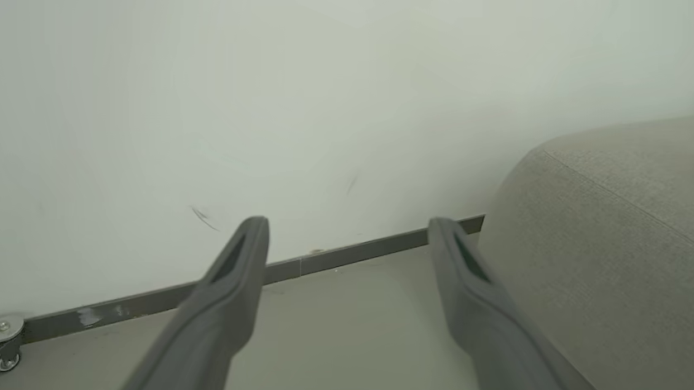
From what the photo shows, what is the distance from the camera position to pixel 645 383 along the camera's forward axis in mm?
417

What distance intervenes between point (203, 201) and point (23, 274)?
11.02 inches

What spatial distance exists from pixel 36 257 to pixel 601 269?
2.517 ft

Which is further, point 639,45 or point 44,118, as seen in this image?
point 639,45

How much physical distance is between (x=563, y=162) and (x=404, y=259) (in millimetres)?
407

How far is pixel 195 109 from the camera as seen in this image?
0.570 m

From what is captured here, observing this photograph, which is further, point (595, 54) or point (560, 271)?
point (595, 54)

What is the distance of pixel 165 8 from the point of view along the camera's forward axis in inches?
19.61

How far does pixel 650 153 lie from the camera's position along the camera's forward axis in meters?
0.499

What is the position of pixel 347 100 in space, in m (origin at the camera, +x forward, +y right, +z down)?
(0.651, 0.000, -0.153)

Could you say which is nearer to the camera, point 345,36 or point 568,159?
point 568,159

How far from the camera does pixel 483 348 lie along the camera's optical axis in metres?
0.073

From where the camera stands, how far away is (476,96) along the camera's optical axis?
0.739 meters

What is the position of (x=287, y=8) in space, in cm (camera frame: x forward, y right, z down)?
(54.9, -8.1, -25.5)

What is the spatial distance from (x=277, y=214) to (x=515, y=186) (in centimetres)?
39.5

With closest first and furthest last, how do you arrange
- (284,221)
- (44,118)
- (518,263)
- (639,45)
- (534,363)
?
1. (534,363)
2. (44,118)
3. (518,263)
4. (284,221)
5. (639,45)

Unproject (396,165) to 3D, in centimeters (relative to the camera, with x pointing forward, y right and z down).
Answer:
(75.6, 9.4, -5.5)

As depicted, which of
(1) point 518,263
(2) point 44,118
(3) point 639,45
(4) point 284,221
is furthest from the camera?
(3) point 639,45

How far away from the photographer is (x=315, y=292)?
759 mm

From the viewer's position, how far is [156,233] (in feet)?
2.099

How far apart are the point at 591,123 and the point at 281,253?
0.750 meters

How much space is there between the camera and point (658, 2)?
77.5 cm

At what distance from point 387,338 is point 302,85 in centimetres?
44.0
